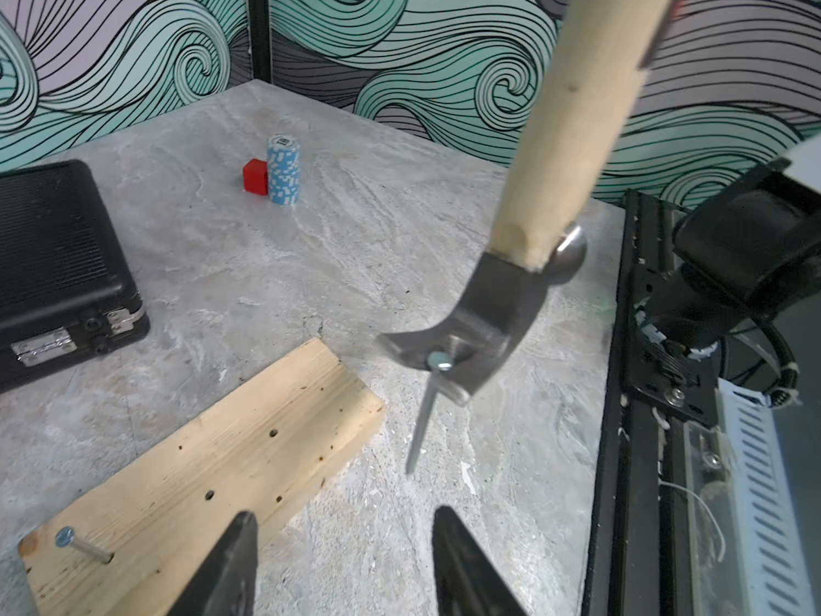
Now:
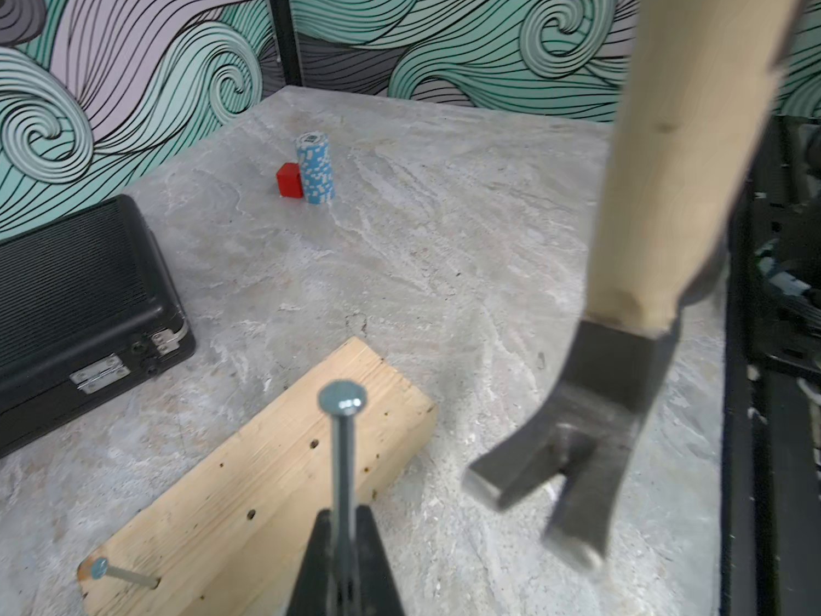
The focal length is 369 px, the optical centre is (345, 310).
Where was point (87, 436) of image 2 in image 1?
[20, 411]
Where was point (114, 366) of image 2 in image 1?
[61, 340]
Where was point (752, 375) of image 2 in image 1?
[623, 402]
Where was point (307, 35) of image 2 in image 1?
[282, 35]
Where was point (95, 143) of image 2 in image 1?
[41, 96]
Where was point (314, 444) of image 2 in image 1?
[273, 433]
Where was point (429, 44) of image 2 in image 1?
[396, 73]
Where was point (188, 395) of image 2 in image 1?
[138, 378]
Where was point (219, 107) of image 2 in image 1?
[183, 85]
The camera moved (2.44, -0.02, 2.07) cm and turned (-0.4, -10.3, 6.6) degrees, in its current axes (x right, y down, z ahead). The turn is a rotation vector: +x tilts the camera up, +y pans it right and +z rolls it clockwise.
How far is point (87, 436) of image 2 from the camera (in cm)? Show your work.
In image 1: (20, 411)
Lens distortion: small, but non-square pixels can throw off triangulation
Estimated depth ≈ 29.2 cm
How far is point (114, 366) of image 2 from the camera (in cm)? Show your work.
In image 1: (61, 340)
Lens distortion: small
With the camera's turn undone = (61, 340) rotated by (0.4, 10.3, -6.6) degrees = (159, 360)
Shift in x = 159 − 114 = 45 px
Pixels from centre = 159 − 345 = -186 px
Depth = (focal length × move right − pixels from centre × move ahead) / shift = (369 × 2.44 − (-186) × 2.07) / 45 = (900.36 − (-385.02)) / 45 = 1285.38 / 45 = 28.6 cm
